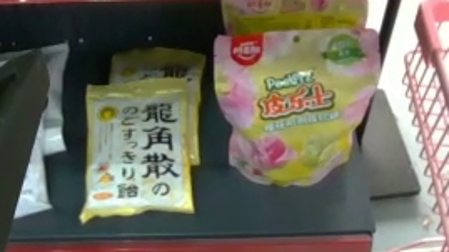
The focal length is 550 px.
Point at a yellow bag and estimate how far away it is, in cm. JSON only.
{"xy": [136, 110], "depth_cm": 70.7}
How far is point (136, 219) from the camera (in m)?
0.660
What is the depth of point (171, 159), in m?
0.693
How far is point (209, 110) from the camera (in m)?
0.765
